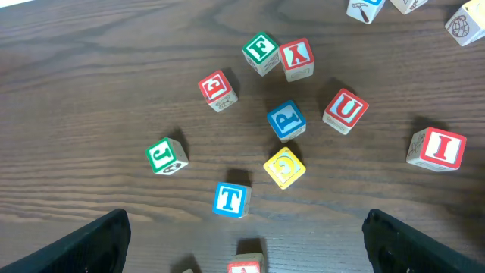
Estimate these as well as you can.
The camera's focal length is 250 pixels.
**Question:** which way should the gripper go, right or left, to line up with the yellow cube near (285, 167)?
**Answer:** Right

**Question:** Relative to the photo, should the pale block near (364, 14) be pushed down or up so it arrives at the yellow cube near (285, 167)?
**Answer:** Down

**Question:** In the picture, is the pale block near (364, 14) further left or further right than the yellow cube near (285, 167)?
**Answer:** Right

